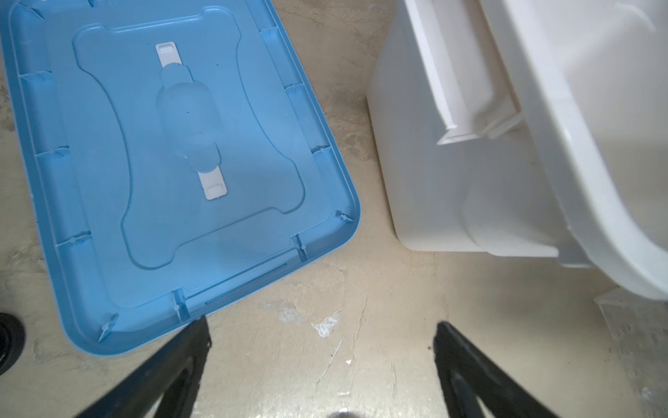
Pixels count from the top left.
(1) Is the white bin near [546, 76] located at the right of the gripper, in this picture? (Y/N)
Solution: Y.
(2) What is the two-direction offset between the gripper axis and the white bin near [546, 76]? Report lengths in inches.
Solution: Right 3.2 in, up 3.5 in.
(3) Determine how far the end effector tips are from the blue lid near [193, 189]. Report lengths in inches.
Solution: 6.9 in.
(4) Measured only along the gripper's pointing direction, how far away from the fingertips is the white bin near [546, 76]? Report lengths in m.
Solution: 0.030 m.
